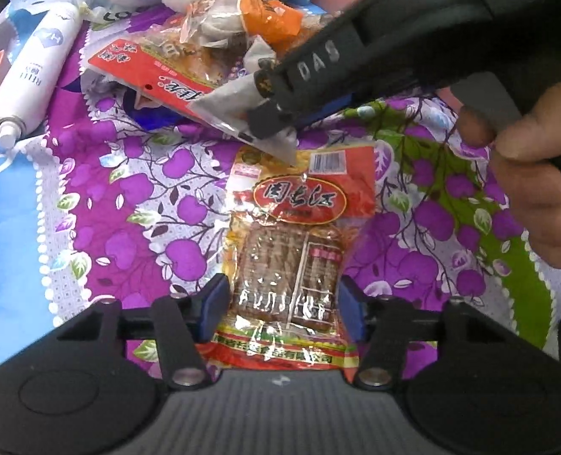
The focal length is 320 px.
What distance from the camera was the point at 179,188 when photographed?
0.19 m

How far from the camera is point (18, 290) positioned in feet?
0.49

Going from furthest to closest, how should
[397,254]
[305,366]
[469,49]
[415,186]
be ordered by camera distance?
[415,186]
[397,254]
[305,366]
[469,49]

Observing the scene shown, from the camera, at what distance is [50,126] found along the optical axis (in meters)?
0.22

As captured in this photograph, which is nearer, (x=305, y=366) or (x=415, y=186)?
(x=305, y=366)

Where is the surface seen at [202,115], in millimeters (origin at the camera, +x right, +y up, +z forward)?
(-46, 66, 177)

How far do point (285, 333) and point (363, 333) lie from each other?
5.7 cm

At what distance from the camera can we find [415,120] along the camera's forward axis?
0.21 meters

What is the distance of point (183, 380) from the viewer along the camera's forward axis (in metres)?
0.06

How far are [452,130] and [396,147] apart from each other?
57mm

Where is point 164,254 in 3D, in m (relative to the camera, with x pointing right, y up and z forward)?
(-0.065, -0.016, 0.169)

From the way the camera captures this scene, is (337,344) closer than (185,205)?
Yes

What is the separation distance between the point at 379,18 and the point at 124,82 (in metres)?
0.17

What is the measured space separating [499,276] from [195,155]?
21.1 centimetres

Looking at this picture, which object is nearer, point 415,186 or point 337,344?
point 337,344

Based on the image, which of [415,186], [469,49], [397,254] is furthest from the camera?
[415,186]

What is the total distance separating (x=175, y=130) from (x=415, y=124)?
0.17 metres

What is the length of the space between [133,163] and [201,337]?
0.15 m

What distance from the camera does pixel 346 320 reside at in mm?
120

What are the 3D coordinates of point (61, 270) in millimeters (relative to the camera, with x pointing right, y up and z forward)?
(-133, -28, 159)

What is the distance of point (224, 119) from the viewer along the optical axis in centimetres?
17.7

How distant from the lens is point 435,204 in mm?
183

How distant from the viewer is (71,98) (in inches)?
9.29
